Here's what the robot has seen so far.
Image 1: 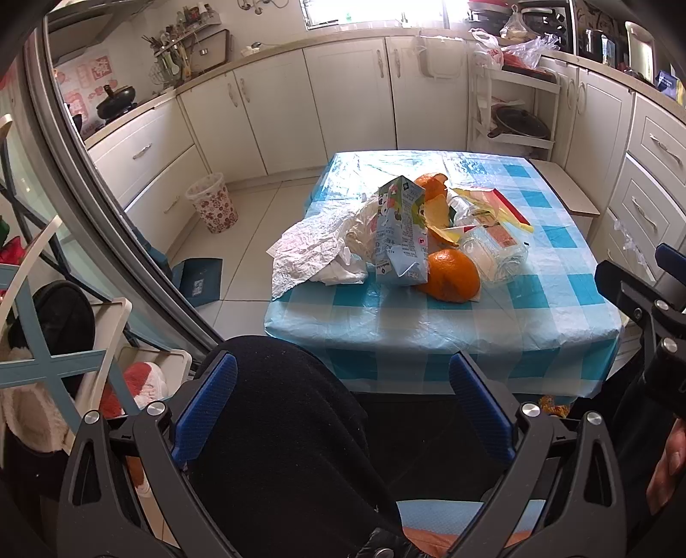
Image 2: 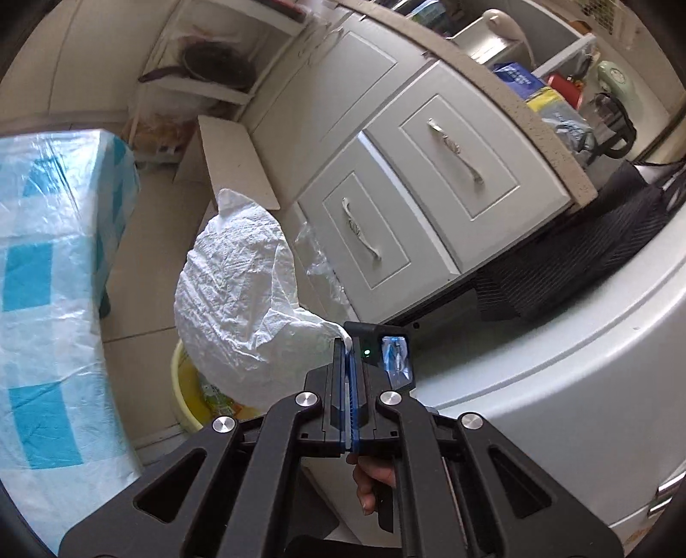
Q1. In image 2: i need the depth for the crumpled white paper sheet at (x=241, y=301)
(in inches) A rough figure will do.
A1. 6 inches.

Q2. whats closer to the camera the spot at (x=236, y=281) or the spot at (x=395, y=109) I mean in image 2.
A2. The spot at (x=236, y=281).

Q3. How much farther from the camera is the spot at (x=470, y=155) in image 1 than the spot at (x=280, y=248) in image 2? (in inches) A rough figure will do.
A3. 14 inches.

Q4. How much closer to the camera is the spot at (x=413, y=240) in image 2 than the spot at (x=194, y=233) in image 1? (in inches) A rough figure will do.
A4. 33 inches.

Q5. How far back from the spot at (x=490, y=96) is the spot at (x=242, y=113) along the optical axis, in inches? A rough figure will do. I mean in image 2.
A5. 16 inches.

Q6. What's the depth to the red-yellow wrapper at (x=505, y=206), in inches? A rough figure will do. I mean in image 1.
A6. 9 inches.

